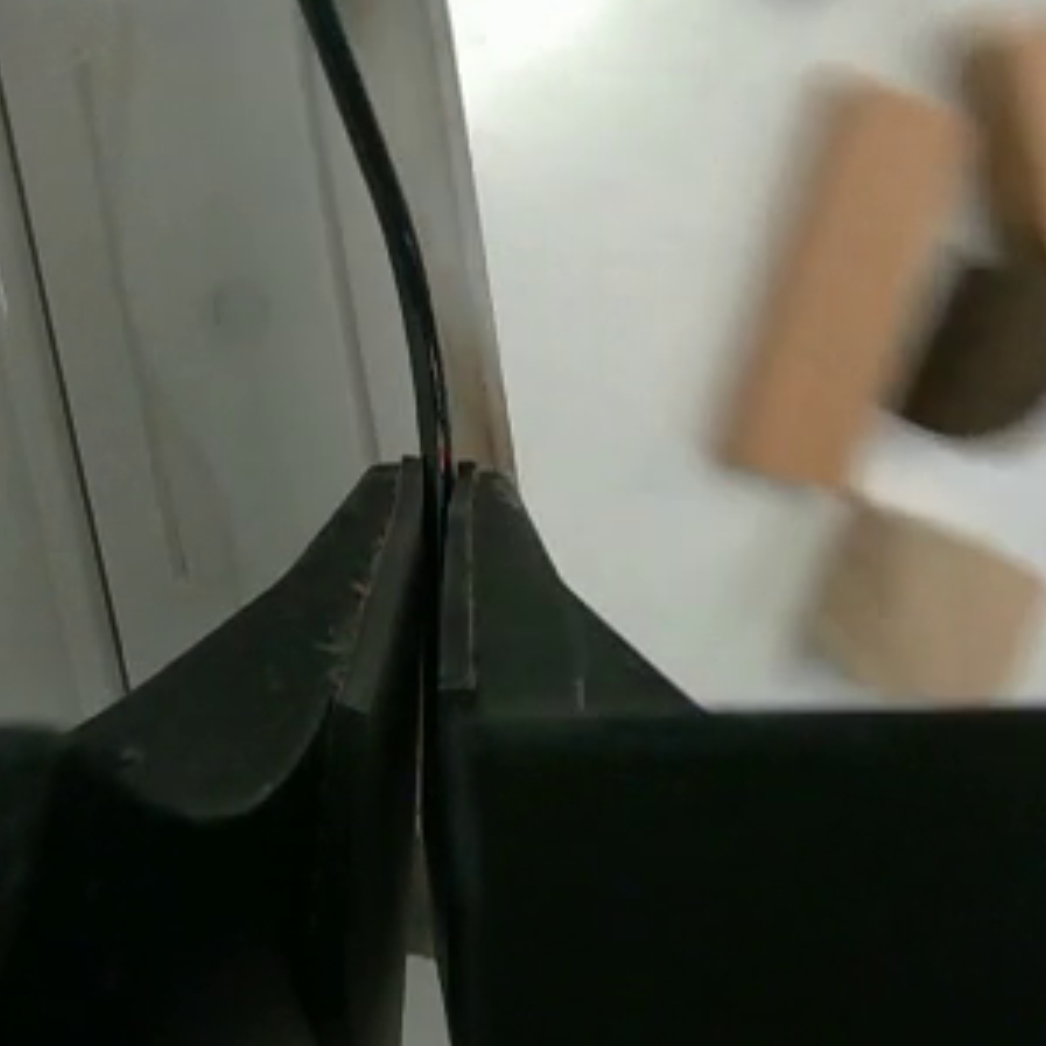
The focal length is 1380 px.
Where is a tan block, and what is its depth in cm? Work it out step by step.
Pixel: (925, 613)
Opposite edges: (826, 581), (1032, 650)
Size in pixels = √((1032 − 826)² + (650 − 581)²) = 217 px
Real size ≈ 4.0 cm
Depth = focal length × real size ÷ size in pixels = 1380 × 4.0 ÷ 217 = 25.4 cm
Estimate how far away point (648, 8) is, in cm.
25.4
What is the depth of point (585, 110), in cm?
25.6
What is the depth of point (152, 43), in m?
0.18
